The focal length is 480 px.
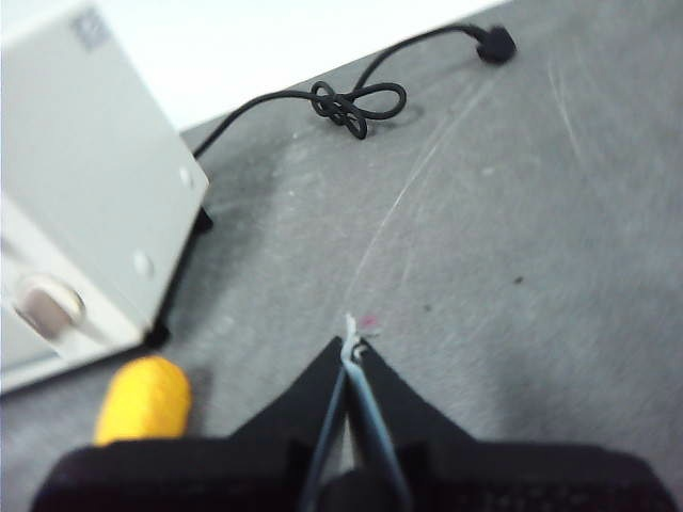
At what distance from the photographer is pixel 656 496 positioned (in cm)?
5.4

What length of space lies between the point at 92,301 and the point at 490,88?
385mm

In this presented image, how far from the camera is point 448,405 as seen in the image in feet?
0.748

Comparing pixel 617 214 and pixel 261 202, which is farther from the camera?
pixel 261 202

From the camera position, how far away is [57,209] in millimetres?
273

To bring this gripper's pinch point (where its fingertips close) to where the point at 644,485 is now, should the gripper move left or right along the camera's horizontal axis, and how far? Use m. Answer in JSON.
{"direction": "right", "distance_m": 0.033}

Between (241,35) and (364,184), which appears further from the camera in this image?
(241,35)

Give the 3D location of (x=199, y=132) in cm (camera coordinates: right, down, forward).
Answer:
(-22.4, -18.1, 71.8)

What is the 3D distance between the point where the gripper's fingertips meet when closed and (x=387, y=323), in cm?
15.1

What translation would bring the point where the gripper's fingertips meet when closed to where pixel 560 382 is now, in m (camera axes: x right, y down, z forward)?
(0.094, 0.031, 0.082)

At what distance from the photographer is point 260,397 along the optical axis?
0.279 m

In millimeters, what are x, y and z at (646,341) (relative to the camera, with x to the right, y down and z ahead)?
(131, 39, 214)

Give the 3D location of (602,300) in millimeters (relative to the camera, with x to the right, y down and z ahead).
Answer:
(125, 23, 239)

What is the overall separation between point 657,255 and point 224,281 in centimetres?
29.2

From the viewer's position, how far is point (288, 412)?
0.286 ft

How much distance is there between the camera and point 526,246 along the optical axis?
285mm

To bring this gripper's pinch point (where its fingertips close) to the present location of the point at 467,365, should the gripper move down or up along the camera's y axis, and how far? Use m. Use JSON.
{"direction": "down", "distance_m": 0.030}

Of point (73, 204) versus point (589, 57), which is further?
point (589, 57)

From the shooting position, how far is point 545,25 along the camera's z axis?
0.526 m

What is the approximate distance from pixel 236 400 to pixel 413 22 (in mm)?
585

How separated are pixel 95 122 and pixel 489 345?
0.291 m

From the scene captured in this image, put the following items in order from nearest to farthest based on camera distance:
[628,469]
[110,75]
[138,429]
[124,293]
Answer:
[628,469] < [138,429] < [124,293] < [110,75]

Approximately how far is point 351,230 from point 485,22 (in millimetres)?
401

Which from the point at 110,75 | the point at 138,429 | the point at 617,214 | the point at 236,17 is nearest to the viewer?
the point at 138,429

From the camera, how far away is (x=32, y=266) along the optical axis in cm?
27.3

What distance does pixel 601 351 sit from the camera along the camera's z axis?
0.719 feet

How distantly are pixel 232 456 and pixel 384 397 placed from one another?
0.043 metres
